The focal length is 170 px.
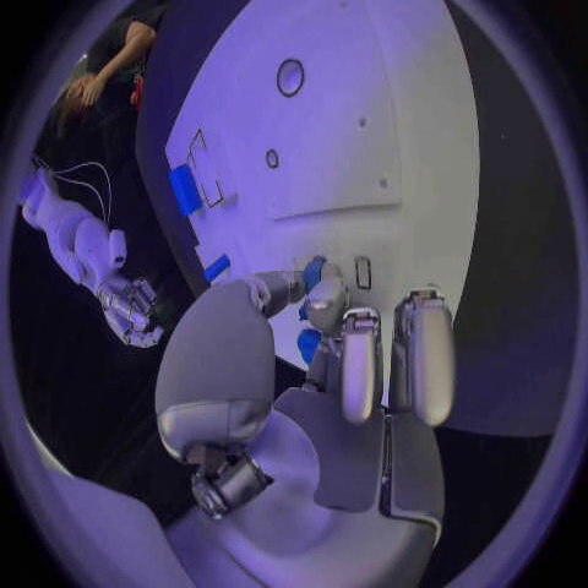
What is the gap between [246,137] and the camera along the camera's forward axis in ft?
0.382

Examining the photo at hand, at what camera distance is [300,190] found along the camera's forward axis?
11.6 cm

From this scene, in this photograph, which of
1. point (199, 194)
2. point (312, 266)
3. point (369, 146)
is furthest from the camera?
point (199, 194)

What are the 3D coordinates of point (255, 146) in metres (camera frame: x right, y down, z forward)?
(-0.034, -0.100, 0.117)

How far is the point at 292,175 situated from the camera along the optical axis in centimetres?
11.3

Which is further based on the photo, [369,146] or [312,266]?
[312,266]

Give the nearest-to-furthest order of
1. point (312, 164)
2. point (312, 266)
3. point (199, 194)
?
point (312, 164) < point (312, 266) < point (199, 194)

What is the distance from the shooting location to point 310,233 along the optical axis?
13.6 cm

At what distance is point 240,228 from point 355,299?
14.4 centimetres

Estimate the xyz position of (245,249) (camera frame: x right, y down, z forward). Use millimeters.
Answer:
(-63, -46, 201)

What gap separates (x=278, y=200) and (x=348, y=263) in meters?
0.072

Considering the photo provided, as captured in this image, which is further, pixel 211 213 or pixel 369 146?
pixel 211 213

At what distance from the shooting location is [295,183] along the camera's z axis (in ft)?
0.378

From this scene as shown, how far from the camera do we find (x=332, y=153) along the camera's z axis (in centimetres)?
9.0

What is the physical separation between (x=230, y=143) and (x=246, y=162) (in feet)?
0.090

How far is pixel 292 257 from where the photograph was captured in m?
0.162

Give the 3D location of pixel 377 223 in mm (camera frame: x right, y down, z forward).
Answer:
(56, -39, 101)

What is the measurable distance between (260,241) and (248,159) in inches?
2.83

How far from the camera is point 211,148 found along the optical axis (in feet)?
0.426

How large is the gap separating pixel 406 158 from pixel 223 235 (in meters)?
0.219

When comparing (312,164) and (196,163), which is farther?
(196,163)

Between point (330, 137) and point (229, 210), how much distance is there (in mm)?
140

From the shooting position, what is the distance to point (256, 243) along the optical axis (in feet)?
0.601
